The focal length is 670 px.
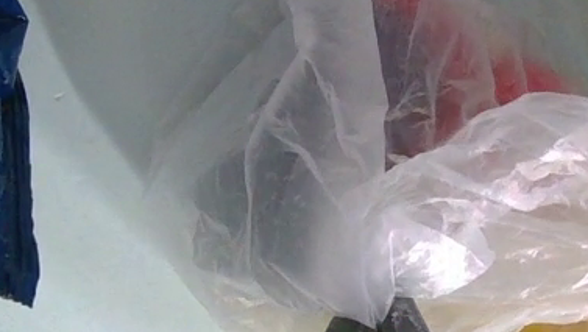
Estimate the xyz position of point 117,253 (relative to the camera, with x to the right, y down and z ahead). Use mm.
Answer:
(-71, 37, 287)

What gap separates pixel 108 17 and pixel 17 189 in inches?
4.12

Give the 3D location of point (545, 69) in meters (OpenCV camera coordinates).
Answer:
(0.135, -0.052, 0.349)

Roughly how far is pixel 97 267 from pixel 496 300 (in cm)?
18.6

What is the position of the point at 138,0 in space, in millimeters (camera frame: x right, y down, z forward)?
(-60, -65, 281)

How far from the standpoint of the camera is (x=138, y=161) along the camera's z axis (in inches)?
11.29

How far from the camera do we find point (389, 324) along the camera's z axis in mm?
114

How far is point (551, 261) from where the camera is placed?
15.1 cm

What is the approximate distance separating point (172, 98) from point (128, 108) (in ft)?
0.058

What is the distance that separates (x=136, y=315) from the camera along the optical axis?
292 millimetres

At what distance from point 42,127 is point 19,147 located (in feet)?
0.212

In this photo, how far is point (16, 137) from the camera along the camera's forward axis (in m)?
0.215

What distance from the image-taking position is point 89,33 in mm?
277

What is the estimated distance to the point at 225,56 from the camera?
0.295m

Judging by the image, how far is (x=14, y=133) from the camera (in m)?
0.216

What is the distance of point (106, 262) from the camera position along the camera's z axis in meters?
0.286
